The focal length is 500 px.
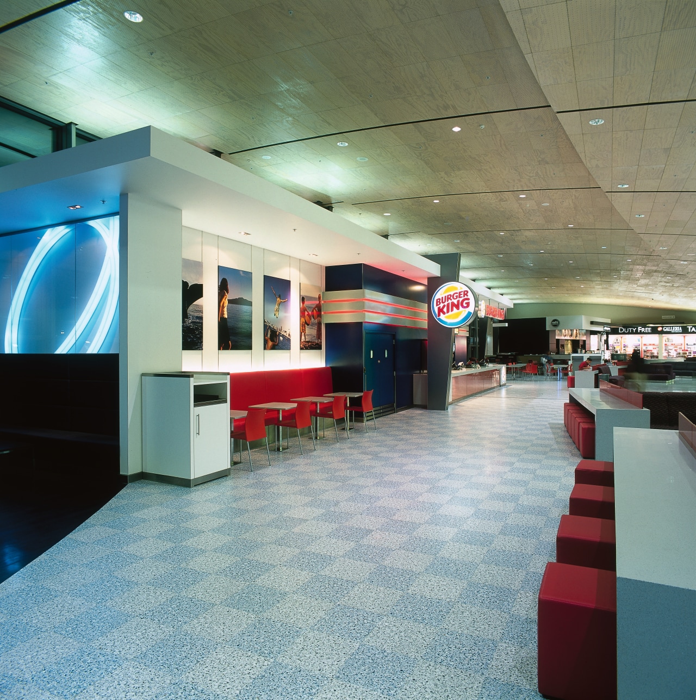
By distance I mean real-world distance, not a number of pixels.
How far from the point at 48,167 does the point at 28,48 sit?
1072mm

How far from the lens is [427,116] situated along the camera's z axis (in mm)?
5898

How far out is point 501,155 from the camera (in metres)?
7.05

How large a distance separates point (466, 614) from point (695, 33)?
4.67 m

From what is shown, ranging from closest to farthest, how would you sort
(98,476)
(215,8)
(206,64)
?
(215,8), (206,64), (98,476)

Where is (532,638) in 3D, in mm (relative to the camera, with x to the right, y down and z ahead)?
(939, 1473, 2574)

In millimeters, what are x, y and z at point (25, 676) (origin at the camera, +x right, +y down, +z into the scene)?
(-1475, 1497, 2311)

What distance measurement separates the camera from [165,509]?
15.8 feet

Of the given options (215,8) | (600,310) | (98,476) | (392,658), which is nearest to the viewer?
(392,658)

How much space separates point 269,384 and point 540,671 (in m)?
6.95

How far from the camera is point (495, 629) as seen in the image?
268cm

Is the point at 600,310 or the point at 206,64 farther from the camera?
the point at 600,310

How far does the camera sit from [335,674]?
2297 mm

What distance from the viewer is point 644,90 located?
4.97m

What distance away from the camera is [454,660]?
2.40m

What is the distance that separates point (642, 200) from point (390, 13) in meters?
6.53

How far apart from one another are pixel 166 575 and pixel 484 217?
9224mm

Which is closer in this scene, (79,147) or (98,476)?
(79,147)

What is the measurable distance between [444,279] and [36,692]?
11829 millimetres

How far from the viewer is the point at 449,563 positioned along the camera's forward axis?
3.52 metres

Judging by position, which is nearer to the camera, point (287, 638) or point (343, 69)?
point (287, 638)

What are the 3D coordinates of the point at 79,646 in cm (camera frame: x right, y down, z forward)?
(-135, 149, 254)

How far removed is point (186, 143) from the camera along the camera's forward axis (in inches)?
197
